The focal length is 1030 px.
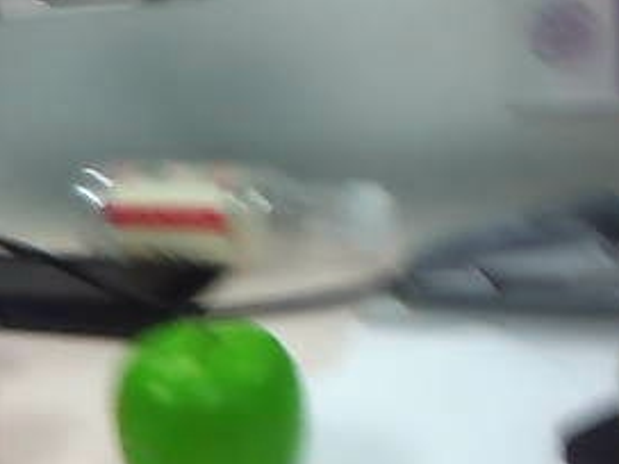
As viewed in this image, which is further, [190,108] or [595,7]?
[190,108]

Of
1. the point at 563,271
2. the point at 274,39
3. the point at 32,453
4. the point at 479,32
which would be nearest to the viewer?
the point at 32,453

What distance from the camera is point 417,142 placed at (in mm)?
629

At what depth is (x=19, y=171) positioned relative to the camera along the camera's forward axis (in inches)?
30.41

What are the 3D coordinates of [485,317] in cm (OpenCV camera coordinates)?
(9.3, 4.5, 55.1)

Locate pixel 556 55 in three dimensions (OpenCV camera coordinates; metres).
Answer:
(0.133, -0.095, 0.570)

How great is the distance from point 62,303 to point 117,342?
6.0 cm

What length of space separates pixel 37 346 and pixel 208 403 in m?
0.24

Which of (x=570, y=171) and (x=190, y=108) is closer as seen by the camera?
(x=570, y=171)

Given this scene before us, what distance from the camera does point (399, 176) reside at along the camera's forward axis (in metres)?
0.65

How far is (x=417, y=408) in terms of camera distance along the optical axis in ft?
1.57

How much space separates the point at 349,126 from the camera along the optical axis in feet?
2.12

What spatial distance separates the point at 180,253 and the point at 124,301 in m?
0.06

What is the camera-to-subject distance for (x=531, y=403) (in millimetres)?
469

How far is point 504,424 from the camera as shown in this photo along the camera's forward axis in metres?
0.46

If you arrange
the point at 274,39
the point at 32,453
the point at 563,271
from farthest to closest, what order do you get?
the point at 274,39, the point at 563,271, the point at 32,453

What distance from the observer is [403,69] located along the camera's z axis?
612 millimetres

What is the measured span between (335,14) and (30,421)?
0.954 ft

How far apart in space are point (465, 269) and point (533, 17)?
0.462 ft

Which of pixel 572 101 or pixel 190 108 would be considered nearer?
pixel 572 101

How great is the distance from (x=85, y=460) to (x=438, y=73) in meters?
0.30

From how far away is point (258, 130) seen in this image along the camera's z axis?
0.67 meters

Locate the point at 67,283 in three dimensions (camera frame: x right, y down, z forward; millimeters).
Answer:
(-155, 33, 654)
